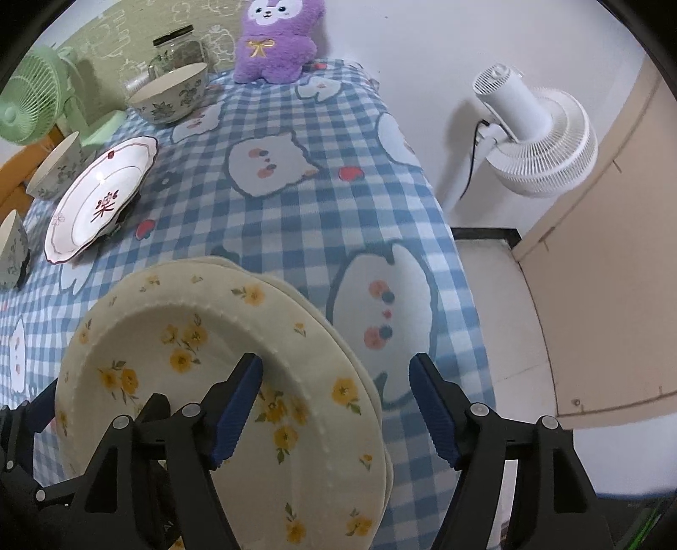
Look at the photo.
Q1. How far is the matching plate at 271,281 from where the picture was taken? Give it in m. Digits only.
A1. 0.135

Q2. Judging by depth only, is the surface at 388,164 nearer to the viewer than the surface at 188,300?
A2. nope

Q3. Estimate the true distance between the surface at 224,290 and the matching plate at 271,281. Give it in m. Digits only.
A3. 0.026

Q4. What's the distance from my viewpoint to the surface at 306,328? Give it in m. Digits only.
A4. 0.117

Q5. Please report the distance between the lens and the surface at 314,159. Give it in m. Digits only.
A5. 0.220

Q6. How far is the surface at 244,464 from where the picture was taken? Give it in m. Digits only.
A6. 0.112

